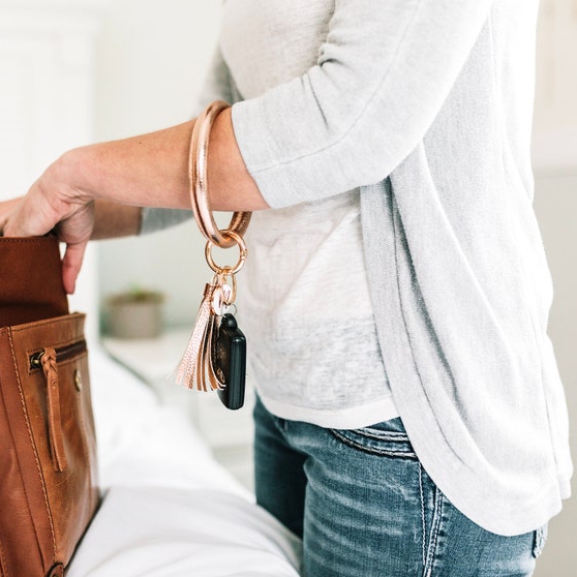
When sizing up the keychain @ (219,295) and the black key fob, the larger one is the keychain.
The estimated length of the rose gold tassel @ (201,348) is seven centimetres.
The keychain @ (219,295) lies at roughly sixty-seven centimetres from the camera.
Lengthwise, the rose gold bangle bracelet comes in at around eight centimetres.
